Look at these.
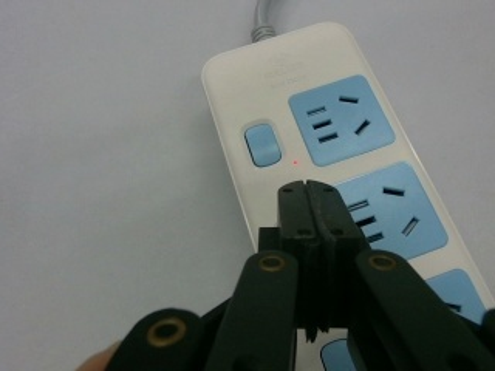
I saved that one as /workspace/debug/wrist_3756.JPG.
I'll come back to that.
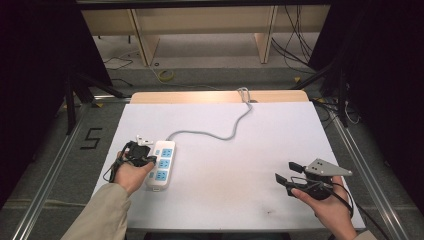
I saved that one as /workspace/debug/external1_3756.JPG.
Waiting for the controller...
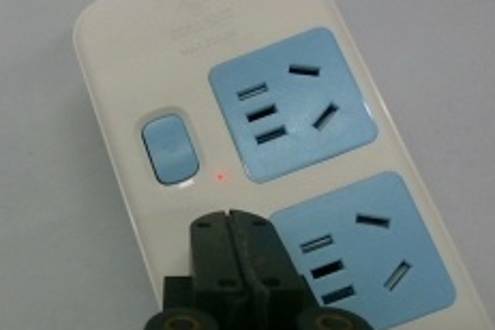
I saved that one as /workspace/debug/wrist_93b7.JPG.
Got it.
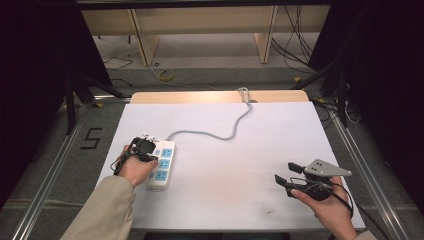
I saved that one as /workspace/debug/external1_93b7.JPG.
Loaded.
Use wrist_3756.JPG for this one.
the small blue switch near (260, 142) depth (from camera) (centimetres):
13
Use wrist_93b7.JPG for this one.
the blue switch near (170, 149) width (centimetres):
1
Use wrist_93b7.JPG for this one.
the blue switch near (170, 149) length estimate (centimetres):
2
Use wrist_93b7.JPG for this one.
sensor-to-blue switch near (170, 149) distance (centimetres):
12
